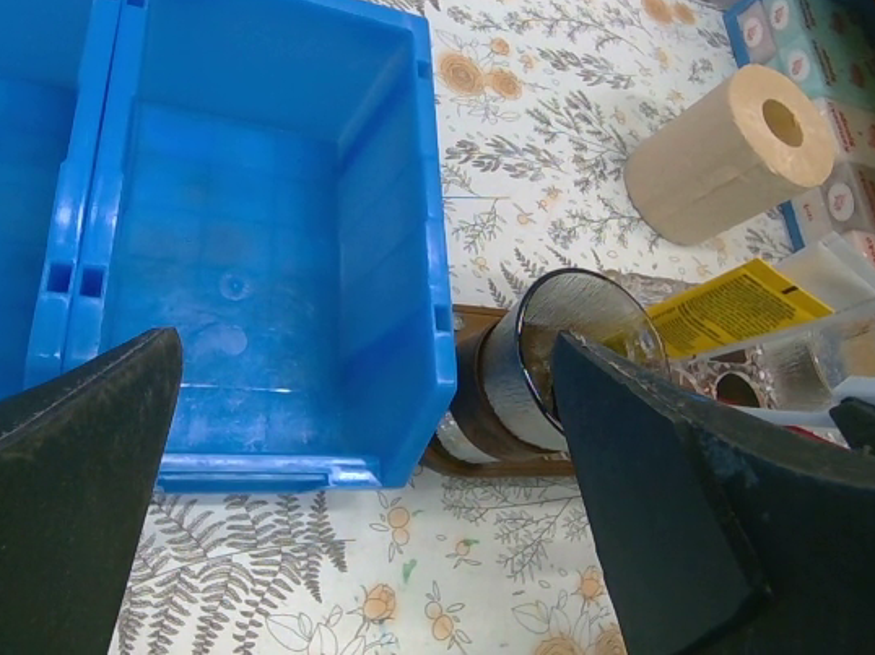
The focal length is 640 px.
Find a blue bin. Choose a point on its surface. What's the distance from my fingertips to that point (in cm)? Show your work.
Where the fingertips would meet: pixel (366, 348), depth ≈ 14.9 cm
Blue bin: pixel (264, 220), depth ≈ 38.4 cm
Forward = object depth - fingertip depth = 38.4 - 14.9 = 23.5 cm
Right of the fingertips ≈ -6.4 cm
Down from the fingertips ≈ -4.8 cm
Straight-line distance = √(forward² + right² + down²) = √(23.5² + (-6.4)² + (-4.8)²) = 24.8 cm
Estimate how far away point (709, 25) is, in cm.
68.0
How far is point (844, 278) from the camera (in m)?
0.287
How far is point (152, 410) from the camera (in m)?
0.132
